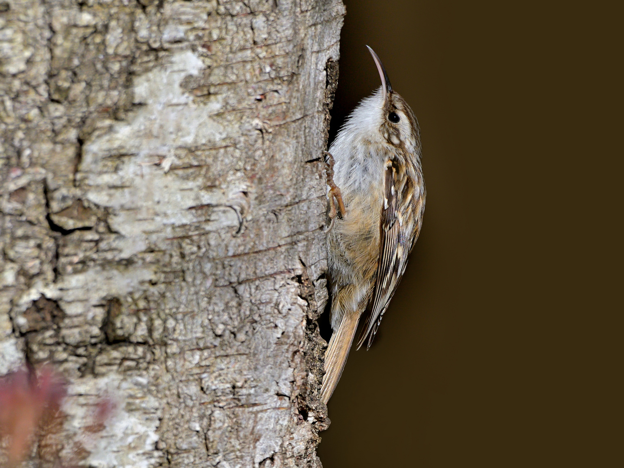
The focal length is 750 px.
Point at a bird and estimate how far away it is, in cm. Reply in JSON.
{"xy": [370, 218], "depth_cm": 24.2}
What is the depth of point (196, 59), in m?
0.153
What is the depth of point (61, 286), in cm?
14.9
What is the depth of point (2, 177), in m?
0.146
